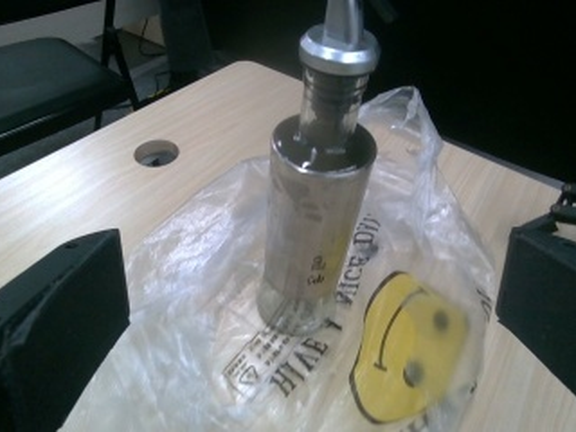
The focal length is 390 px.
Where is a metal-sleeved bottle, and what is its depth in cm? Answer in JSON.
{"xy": [323, 144], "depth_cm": 18.9}
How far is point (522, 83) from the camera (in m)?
1.018
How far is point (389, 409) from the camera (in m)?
0.246
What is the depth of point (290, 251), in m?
0.232
